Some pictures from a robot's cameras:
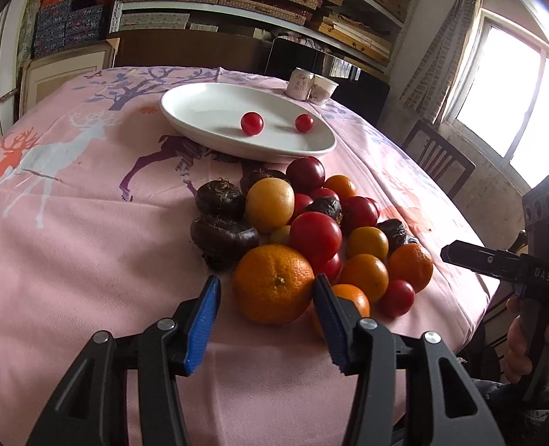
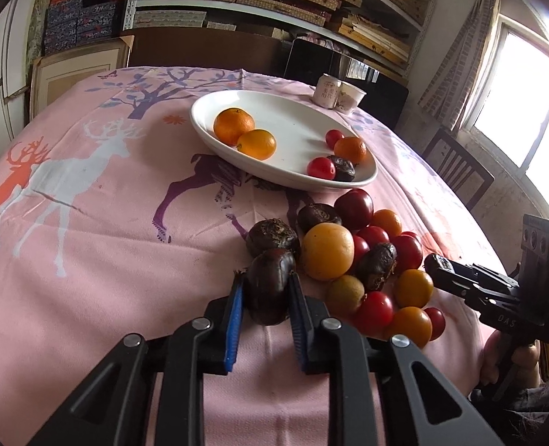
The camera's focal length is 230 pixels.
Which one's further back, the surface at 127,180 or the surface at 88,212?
The surface at 127,180
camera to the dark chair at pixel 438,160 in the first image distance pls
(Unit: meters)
0.799 m
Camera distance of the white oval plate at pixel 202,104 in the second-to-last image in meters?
0.319 m
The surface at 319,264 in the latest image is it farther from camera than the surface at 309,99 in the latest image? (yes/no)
No
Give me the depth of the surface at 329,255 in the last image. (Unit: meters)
0.144 m
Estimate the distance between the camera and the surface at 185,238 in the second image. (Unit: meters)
0.159 m
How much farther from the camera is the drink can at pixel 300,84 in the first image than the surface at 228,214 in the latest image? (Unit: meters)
0.349 m
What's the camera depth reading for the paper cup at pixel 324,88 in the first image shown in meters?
0.549 m
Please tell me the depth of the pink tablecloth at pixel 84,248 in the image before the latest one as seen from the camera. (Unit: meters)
0.115 m
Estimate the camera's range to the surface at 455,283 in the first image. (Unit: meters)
0.204 m
